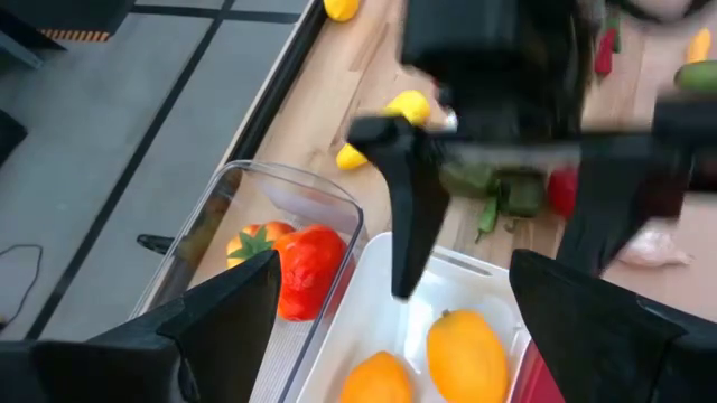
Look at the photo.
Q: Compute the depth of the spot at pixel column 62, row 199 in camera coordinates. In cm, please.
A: Roughly 173.6 cm
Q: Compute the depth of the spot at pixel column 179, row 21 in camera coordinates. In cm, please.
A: Roughly 204.7 cm
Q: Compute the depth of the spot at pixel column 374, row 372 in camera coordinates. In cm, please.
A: Roughly 28.7 cm
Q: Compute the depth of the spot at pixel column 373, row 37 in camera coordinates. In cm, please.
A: Roughly 49.5 cm
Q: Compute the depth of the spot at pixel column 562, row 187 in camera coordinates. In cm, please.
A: Roughly 31.3 cm
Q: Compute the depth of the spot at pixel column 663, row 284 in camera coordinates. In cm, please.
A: Roughly 30.3 cm
